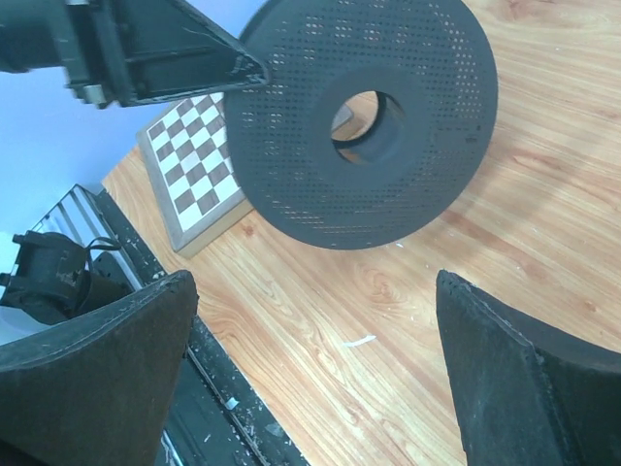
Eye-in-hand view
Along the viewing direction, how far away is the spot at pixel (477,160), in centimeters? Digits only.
31.3
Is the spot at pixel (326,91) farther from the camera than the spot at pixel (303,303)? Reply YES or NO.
NO
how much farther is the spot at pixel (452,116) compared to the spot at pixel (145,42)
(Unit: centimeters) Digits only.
6.9
